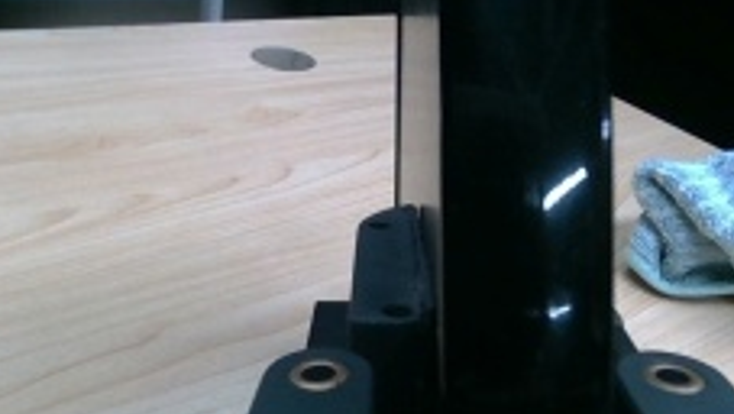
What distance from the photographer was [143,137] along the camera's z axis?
0.39 metres

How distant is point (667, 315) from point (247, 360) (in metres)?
0.20

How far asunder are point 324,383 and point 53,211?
280 mm

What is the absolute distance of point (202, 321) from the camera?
0.897ft

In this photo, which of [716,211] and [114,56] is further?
[114,56]

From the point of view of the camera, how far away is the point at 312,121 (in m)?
0.45

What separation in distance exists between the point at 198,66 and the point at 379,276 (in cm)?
43.1

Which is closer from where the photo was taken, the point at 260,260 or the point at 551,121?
the point at 551,121

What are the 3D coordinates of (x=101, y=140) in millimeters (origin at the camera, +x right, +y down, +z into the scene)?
(-142, -35, 381)

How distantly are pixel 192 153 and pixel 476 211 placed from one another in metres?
0.34

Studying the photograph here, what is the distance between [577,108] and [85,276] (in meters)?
0.26

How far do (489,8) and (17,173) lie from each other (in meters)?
0.33

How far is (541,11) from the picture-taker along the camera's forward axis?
6.2 centimetres

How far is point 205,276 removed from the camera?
29.8 cm

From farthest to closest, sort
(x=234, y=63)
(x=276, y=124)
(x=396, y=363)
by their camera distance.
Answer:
(x=234, y=63) → (x=276, y=124) → (x=396, y=363)

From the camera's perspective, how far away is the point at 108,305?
272mm

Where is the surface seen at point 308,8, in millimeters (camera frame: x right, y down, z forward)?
(-181, -621, 2222)

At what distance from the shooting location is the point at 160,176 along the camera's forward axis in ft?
1.18

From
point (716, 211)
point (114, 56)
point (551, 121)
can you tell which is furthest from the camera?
point (114, 56)

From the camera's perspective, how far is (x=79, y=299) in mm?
272

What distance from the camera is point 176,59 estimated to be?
0.50m

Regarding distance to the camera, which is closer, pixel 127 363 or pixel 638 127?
pixel 127 363

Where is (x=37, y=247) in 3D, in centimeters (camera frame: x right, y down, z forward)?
(-13.7, 1.7, 29.5)
